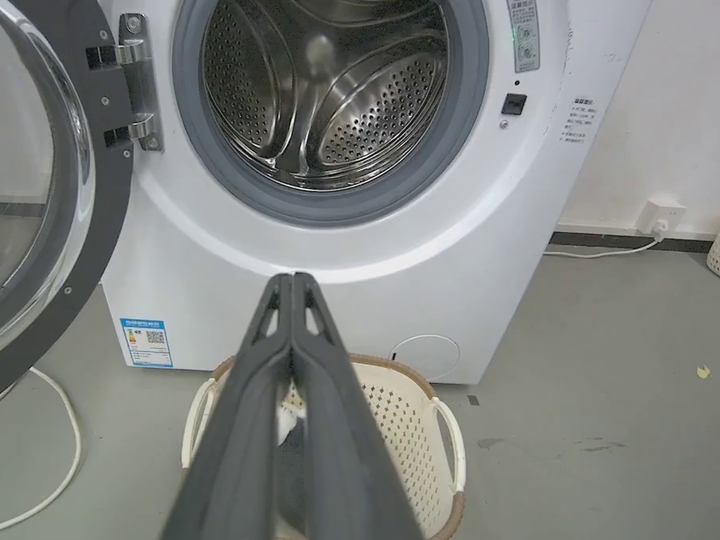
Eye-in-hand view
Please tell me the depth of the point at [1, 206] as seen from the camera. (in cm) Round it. approx. 28 cm
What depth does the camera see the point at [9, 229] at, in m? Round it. approx. 0.29 m
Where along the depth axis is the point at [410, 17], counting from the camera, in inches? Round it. approx. 26 in
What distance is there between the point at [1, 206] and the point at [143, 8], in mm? approx. 234 mm
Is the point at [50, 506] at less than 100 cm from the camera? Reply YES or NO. YES
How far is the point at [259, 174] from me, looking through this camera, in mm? approx. 475 mm
